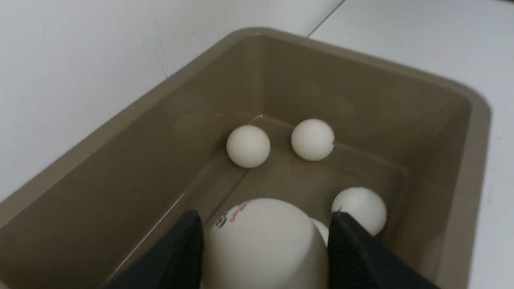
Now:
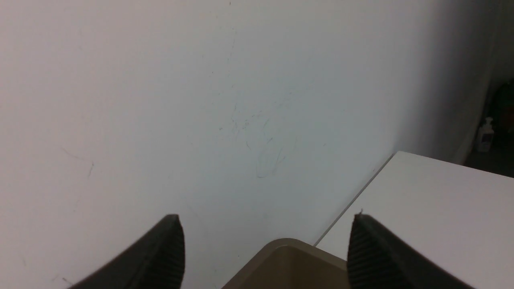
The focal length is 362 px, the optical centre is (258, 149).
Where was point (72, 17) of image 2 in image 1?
out of view
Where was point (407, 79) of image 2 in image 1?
out of view
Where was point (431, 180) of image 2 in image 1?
out of view
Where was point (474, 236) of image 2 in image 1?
[461, 49]
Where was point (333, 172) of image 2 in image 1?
out of view
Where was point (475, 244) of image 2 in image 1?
[463, 55]
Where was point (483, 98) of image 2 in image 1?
out of view
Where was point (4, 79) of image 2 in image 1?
out of view
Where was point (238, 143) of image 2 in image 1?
out of view
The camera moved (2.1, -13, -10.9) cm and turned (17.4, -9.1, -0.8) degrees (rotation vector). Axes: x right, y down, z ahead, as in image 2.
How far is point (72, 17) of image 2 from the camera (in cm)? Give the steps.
Match in image 1: out of view, so can't triangulate
Depth by eye ≈ 21.5 cm
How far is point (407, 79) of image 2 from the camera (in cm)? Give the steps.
Match in image 1: out of view, so can't triangulate
Depth by eye ≈ 70.1 cm
